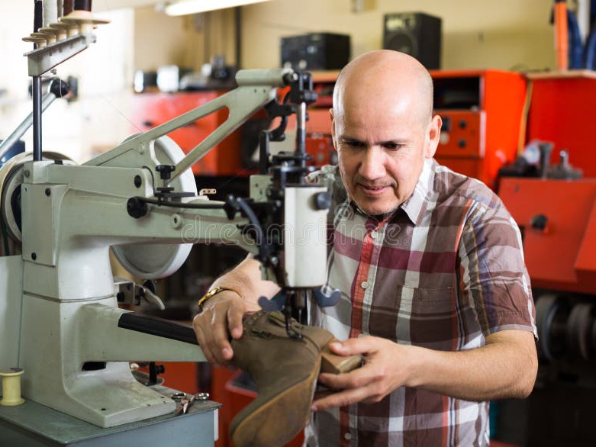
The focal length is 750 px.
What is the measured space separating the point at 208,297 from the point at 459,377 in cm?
49

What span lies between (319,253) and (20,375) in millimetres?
667

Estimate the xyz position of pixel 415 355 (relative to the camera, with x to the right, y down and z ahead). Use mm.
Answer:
(174, 196, 1106)

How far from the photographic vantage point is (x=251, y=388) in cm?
330

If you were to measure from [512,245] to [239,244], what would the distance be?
1.72 ft

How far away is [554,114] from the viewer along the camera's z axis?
3.69 m

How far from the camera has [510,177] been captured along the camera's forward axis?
3.34m

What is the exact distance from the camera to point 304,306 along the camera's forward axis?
1.13m

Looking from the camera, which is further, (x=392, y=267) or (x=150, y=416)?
(x=392, y=267)

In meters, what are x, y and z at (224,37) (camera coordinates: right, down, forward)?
(-0.57, -1.45, 5.83)

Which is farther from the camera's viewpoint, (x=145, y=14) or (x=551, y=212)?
(x=145, y=14)

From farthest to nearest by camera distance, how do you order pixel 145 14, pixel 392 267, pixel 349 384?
pixel 145 14 → pixel 392 267 → pixel 349 384

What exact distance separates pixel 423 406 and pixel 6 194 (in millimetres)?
904

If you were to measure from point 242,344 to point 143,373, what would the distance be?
47cm

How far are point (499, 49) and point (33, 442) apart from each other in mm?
3649

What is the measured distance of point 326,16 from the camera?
5118mm

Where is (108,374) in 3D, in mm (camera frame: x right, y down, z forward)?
(-356, 283, 1403)

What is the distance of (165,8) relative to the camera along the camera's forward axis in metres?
5.17

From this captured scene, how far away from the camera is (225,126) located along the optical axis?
1183 millimetres

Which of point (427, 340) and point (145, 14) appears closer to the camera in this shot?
point (427, 340)

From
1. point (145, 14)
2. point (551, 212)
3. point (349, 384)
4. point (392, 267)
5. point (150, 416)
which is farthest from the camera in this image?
point (145, 14)

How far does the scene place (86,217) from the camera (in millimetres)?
1341

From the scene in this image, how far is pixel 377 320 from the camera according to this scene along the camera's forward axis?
1516 mm
